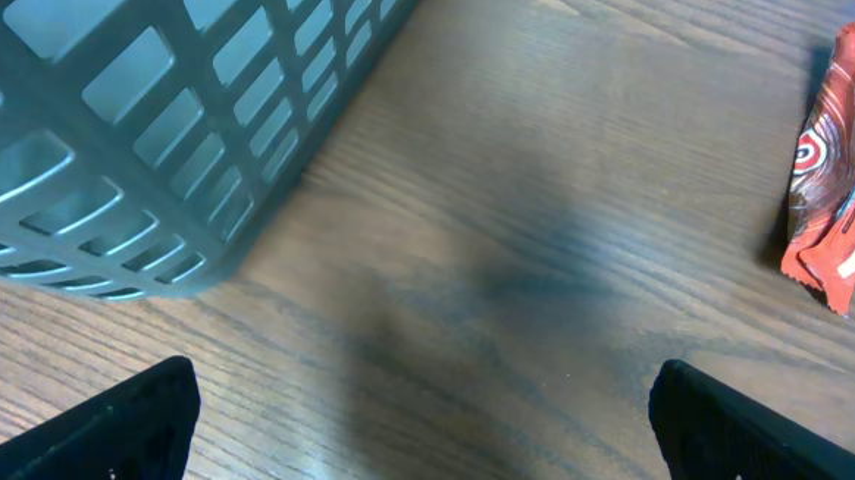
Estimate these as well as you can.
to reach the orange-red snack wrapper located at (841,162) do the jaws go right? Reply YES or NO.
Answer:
YES
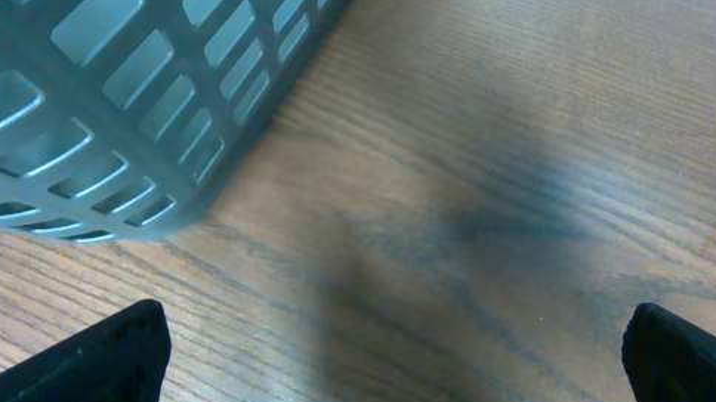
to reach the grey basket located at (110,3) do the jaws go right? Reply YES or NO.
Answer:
NO
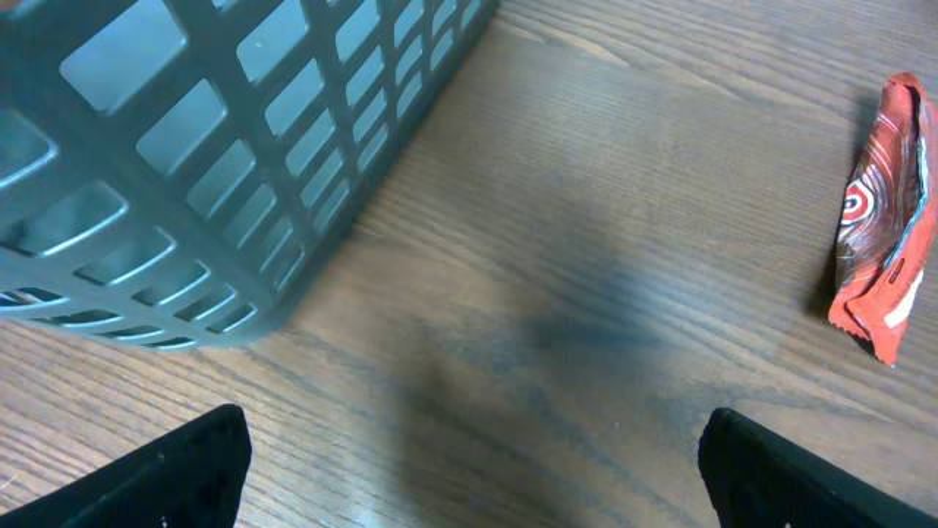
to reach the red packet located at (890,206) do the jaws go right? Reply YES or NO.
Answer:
YES
